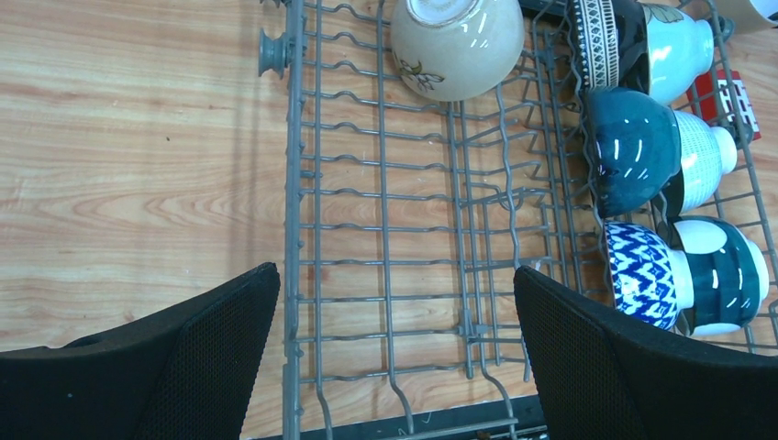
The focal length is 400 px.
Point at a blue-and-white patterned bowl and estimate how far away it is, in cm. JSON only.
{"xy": [639, 251], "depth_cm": 31.2}
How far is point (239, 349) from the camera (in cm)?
11.3
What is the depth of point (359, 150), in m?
0.35
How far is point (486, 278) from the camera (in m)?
0.36
